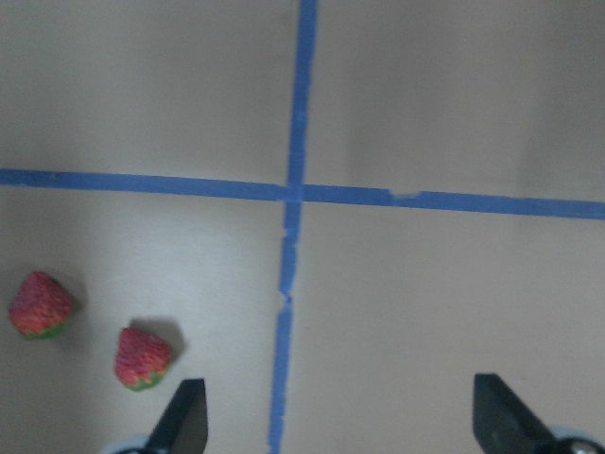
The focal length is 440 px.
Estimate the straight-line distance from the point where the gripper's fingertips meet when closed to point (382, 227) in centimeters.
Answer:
11.3

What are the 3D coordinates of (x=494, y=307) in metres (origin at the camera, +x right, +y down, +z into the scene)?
(0.114, 0.047, 0.262)

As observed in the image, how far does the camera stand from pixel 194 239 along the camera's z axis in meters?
0.257

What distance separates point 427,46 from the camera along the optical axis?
0.227 m

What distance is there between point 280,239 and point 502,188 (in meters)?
0.128

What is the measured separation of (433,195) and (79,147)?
201mm

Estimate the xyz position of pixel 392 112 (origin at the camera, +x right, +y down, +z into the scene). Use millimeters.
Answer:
(48, -62, 236)

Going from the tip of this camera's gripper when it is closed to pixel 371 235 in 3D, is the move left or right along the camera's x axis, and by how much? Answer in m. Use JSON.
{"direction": "right", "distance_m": 0.026}

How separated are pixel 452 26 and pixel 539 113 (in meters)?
0.066

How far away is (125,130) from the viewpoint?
243mm

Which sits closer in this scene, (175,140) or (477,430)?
(477,430)

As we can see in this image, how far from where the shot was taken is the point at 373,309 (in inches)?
10.40

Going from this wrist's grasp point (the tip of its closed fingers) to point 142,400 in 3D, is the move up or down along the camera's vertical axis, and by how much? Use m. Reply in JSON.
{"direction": "down", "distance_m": 0.055}

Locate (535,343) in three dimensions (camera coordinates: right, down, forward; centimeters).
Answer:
(14.1, 7.0, 26.7)

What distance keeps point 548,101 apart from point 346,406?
0.214 metres

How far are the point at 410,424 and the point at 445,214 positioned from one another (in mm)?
140

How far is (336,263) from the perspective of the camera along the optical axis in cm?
25.8

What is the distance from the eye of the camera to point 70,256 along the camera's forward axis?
0.264 meters

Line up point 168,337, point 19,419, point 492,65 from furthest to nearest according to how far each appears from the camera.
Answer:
point 19,419 → point 168,337 → point 492,65

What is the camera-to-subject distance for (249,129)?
0.240 meters

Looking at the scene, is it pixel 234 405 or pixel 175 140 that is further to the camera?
pixel 234 405

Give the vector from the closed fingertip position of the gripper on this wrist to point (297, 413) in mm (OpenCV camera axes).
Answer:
(-16, 62, 124)

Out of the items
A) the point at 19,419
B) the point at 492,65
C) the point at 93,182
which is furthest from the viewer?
the point at 19,419

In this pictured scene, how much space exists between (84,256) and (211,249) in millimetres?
78

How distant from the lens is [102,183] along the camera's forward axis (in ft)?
0.825

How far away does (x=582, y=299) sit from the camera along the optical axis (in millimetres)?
259

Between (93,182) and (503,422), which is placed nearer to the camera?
(503,422)
